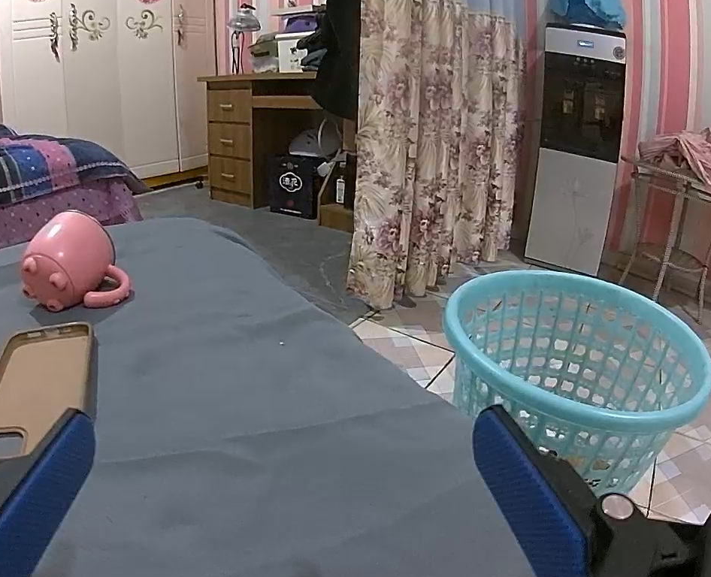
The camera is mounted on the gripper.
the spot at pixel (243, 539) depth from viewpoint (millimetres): 182
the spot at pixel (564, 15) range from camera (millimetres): 1606
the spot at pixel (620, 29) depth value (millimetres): 1497
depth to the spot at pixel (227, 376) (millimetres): 291
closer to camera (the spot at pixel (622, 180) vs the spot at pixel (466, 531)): spot at pixel (466, 531)
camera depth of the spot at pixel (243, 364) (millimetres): 304
